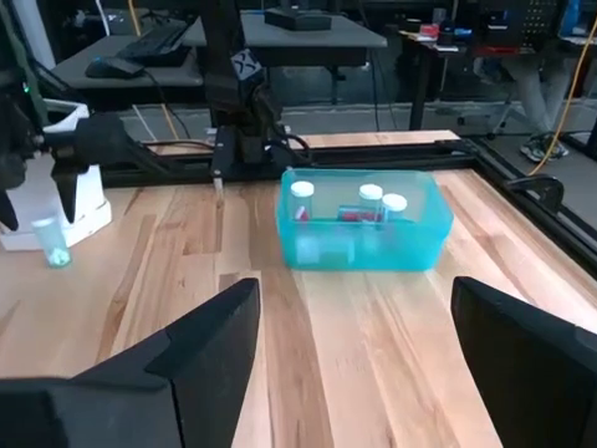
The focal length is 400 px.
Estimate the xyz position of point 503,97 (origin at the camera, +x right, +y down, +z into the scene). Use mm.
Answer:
(1784, -1100, 3377)

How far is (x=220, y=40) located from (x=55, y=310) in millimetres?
355

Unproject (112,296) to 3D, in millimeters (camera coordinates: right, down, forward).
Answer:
(-180, 71, 400)

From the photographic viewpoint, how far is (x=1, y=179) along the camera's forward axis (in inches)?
11.74

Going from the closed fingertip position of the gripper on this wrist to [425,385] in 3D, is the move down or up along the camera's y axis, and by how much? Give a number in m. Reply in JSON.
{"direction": "down", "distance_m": 0.109}

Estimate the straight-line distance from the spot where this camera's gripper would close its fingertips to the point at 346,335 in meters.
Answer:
0.261

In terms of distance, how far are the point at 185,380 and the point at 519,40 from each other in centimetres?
251.6

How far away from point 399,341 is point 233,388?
0.954ft

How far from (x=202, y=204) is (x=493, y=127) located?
3272 mm

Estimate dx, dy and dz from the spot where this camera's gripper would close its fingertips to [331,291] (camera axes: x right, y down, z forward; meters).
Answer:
(0.016, 0.050, 0.295)

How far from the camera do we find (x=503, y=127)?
321.9cm

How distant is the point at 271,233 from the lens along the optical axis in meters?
0.493

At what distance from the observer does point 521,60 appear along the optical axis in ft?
8.162

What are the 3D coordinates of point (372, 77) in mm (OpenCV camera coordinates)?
(635, -1246, 3388)

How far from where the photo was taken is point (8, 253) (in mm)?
460

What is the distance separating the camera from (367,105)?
136.88 inches

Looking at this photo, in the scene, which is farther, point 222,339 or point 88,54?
point 88,54

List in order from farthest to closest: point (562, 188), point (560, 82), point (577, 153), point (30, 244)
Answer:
point (577, 153), point (560, 82), point (562, 188), point (30, 244)

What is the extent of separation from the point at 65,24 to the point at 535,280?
361.7cm

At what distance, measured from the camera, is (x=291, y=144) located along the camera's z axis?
695mm

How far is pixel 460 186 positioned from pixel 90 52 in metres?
1.037

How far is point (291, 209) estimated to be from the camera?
17.74 inches

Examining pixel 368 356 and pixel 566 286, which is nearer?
pixel 368 356

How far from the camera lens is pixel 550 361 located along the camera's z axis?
0.064 metres

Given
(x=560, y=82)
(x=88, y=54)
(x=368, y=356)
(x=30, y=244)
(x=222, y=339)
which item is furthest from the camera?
(x=560, y=82)

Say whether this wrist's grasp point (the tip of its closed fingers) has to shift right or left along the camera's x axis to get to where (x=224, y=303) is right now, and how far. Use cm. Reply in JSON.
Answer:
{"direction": "left", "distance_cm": 3.3}

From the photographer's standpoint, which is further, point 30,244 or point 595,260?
point 30,244
